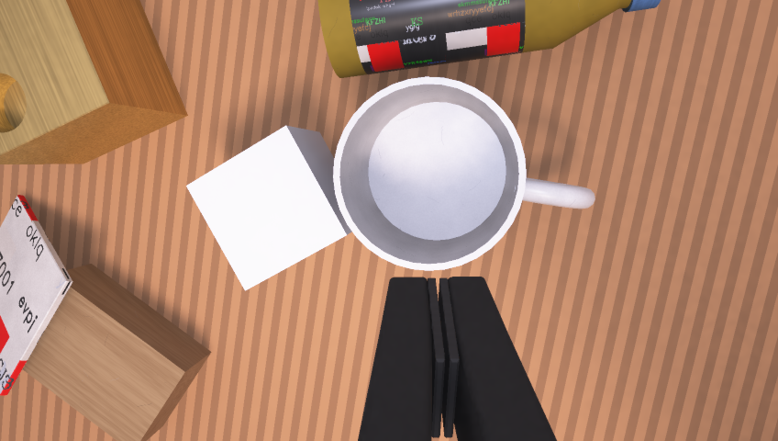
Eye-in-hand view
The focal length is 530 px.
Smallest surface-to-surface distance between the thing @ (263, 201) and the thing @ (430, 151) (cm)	0.7
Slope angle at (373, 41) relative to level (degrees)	37
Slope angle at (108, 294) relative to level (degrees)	90
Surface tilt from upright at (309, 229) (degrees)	90
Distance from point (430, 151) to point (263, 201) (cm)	10.0
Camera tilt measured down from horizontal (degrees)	80
